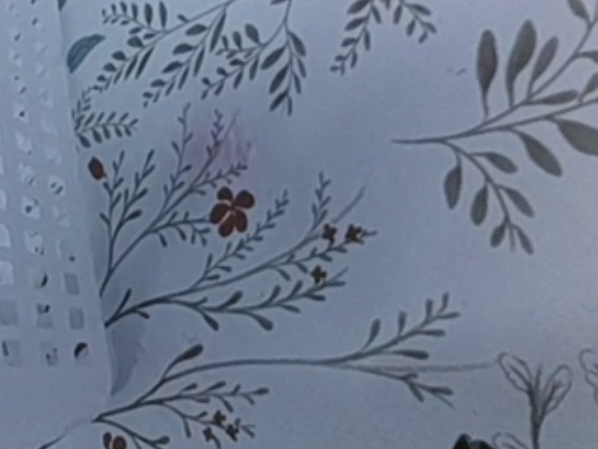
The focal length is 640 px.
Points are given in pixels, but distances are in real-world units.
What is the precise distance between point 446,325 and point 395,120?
4.7 cm

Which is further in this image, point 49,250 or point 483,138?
point 49,250

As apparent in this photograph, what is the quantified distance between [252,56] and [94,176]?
7.4 cm

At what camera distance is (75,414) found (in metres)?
0.173

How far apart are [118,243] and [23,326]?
5.3 cm

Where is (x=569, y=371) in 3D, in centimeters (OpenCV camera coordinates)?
(5.4, 2.9, 11.8)

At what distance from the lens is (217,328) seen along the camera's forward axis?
0.559 ft

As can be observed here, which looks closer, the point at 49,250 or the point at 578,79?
the point at 578,79

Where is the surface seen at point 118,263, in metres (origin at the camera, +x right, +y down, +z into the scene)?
(-0.057, 0.013, 0.196)

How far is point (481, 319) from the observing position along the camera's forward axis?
0.129 m

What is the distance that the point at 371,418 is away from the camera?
0.142 meters

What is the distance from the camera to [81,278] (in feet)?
0.598

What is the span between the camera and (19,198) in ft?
0.538

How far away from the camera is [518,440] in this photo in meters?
0.122

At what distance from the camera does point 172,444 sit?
0.578 feet

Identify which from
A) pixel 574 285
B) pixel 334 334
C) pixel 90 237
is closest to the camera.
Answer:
pixel 574 285

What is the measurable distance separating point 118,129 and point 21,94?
1.37 inches

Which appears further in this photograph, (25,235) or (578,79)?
(25,235)

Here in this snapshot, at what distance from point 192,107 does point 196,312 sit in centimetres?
5.9

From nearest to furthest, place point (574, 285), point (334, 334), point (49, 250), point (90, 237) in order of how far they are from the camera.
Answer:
1. point (574, 285)
2. point (334, 334)
3. point (49, 250)
4. point (90, 237)

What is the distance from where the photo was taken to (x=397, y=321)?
0.461 feet

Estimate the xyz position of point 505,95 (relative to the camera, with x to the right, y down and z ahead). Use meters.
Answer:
(0.045, -0.026, 0.129)
